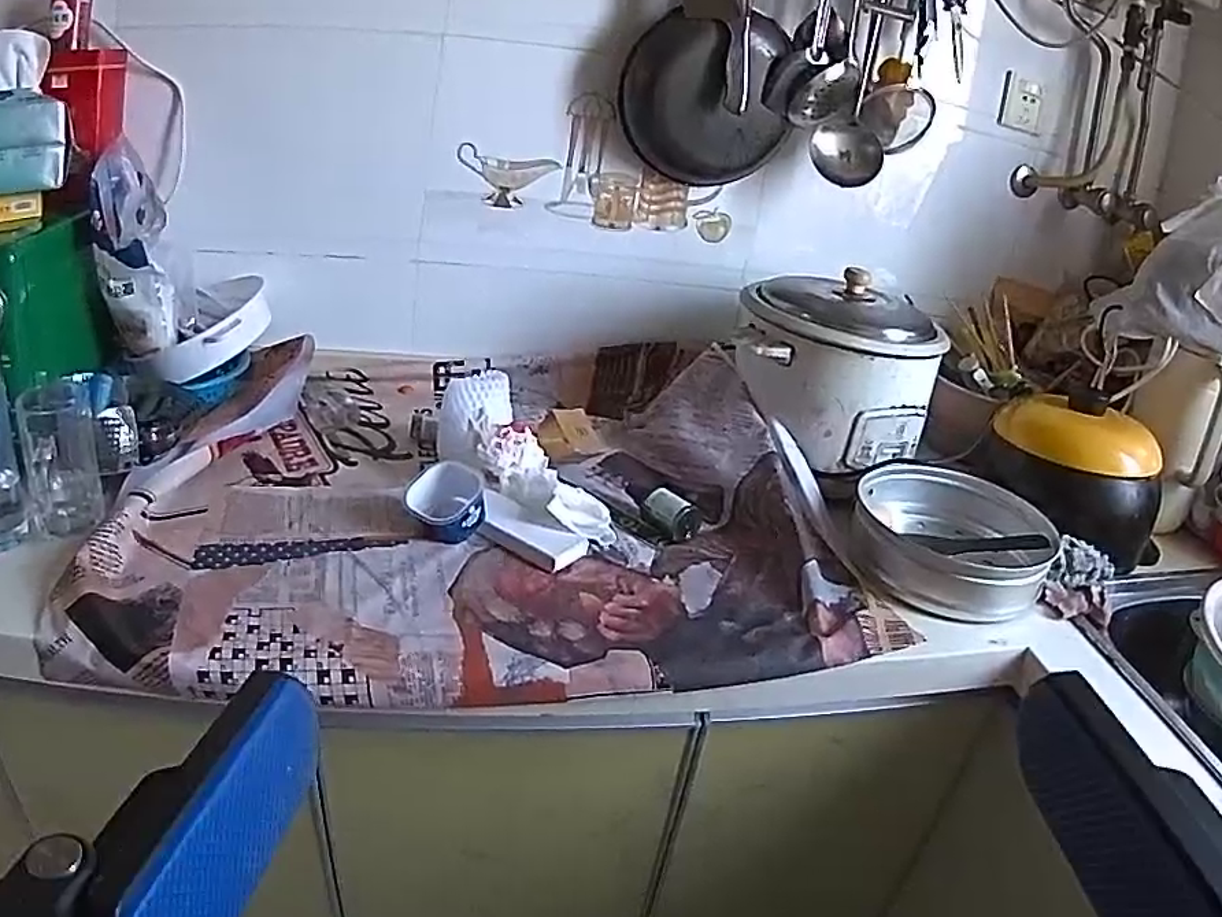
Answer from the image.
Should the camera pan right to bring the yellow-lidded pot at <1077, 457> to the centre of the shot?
yes

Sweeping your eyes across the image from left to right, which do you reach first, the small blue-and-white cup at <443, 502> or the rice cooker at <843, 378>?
the small blue-and-white cup

